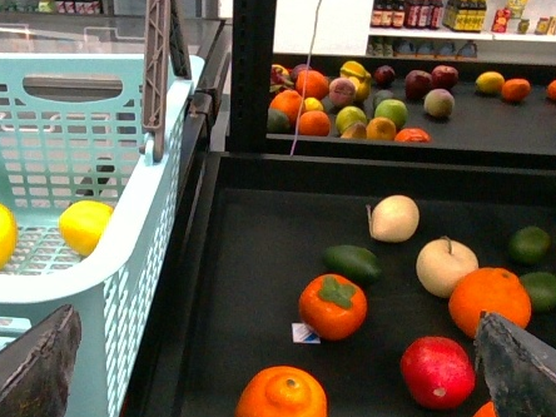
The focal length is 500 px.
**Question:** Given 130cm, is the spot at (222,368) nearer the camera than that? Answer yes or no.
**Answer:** Yes.

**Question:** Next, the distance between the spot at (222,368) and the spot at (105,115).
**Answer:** 31.5cm.

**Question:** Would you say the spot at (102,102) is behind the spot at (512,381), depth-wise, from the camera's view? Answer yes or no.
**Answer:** Yes.

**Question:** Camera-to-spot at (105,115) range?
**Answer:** 50.9cm.

